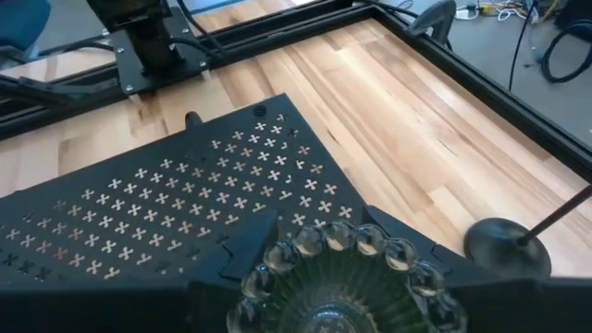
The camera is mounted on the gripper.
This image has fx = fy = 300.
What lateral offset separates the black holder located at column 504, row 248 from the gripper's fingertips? 0.177 m to the right
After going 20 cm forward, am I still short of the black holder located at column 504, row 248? no
